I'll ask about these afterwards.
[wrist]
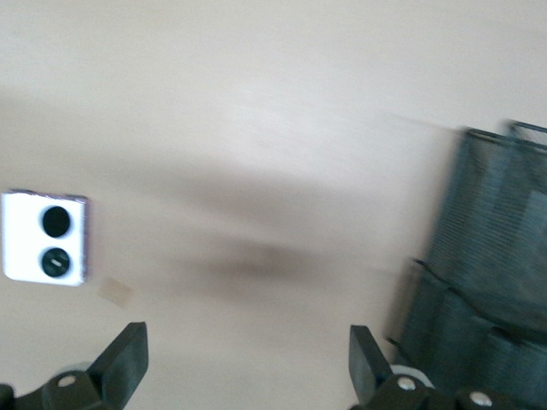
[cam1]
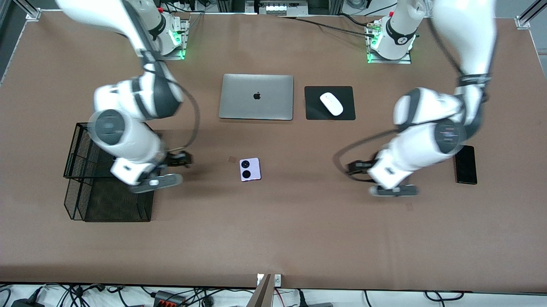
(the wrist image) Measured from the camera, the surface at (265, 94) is 12.6 in away.
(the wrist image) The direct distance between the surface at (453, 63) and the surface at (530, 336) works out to 9.4 in.
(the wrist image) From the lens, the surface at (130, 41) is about 12.3 in away.
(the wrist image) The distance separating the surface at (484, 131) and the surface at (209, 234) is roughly 11.1 in.
